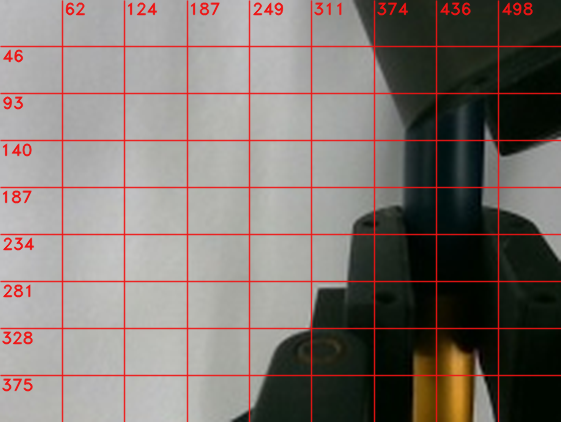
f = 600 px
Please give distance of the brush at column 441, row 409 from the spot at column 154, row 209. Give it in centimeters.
They're about 9.4 centimetres apart.
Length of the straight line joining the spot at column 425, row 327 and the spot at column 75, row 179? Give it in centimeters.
Somewhere around 10.1 centimetres.
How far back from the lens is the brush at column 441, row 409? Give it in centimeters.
Roughly 9.0 centimetres from the viewpoint.
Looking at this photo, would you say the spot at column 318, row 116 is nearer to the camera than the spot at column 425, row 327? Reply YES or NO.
NO.
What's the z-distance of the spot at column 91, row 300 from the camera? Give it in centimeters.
Roughly 16.1 centimetres from the viewpoint.
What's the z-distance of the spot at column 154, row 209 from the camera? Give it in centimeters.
Around 15.9 centimetres.
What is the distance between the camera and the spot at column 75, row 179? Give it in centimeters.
15.6 centimetres or so.
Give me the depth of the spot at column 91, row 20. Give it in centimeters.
Close to 15.1 centimetres.
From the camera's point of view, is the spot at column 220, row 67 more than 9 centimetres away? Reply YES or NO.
YES.
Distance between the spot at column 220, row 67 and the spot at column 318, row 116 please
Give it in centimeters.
About 2.8 centimetres, straight-line.
